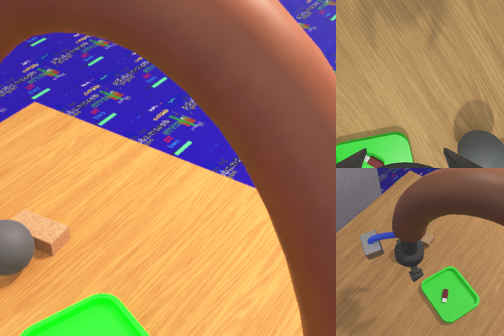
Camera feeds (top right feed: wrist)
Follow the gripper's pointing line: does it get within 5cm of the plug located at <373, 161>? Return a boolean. False
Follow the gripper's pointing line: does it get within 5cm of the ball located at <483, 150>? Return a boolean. False
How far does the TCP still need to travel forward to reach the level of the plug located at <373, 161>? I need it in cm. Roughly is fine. About 11cm
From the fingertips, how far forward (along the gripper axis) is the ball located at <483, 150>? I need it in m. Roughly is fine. About 0.05m
